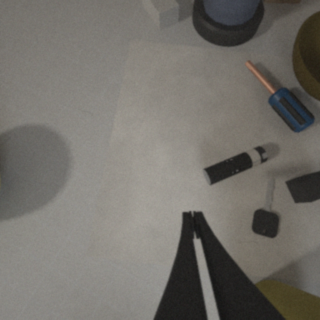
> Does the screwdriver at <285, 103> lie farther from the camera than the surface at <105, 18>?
nope
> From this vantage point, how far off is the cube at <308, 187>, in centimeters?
17.1 cm.
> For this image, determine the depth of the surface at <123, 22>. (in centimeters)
The surface at <123, 22> sits about 26.1 cm away.
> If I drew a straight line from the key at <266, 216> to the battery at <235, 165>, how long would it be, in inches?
Best guess: 2.4 in.
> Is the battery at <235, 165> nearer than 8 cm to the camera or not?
nope
